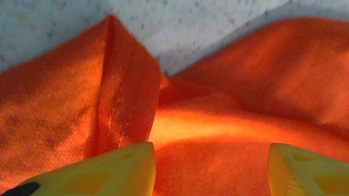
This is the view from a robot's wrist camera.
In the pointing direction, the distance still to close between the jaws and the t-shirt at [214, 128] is 3.5 cm.
